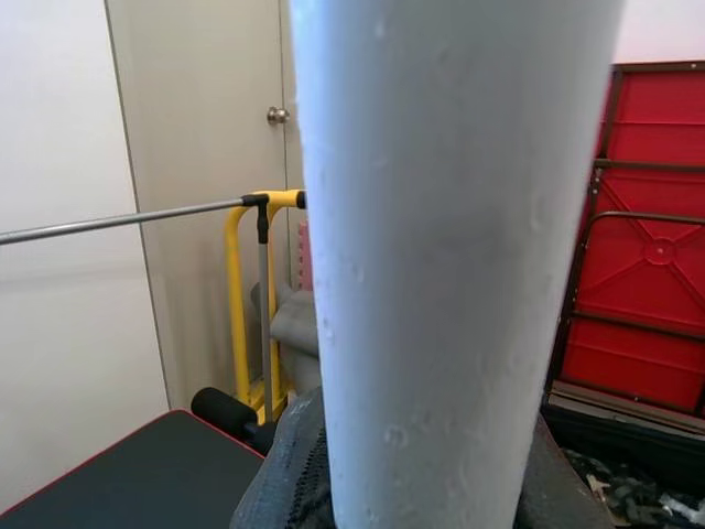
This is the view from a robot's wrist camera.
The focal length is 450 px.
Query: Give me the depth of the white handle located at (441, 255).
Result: 0.045 m, roughly.
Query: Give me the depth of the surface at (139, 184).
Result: 0.953 m, roughly.
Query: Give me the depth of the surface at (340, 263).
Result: 0.050 m, roughly.
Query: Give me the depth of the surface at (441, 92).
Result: 0.041 m, roughly.
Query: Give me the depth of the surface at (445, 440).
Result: 0.054 m, roughly.
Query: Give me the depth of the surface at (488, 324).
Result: 0.048 m, roughly.
